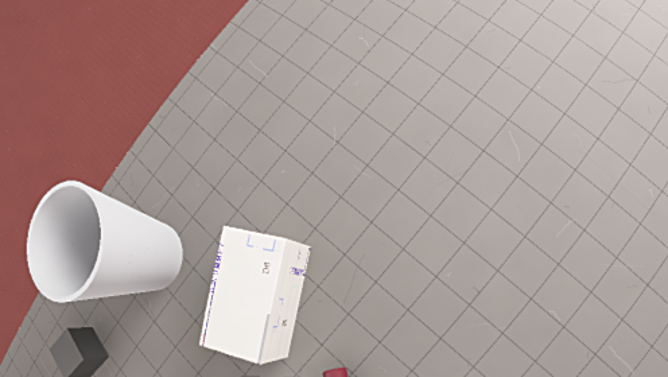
Q: I'd like the distance from the camera to the surface at (80,97).
A: The camera is 54.2 inches from the surface at (80,97).
Q: So how far is the block at (78,353) from the box at (255,295)?
A: Around 6.6 inches, point to point.
Q: Estimate the distance that separates the surface at (0,142) and the cup at (76,247).
A: Roughly 61.9 inches.
Q: closest to cam between the block at (78,353) and the box at (255,295)?
A: The box is in front.
Q: Range to the surface at (163,142)?
A: About 14.6 inches.
Q: Report the depth value at the cup at (76,247).
A: 12.0 inches from the camera.
Q: What's the range from the camera to the surface at (527,133)?
A: Depth: 11.4 inches.
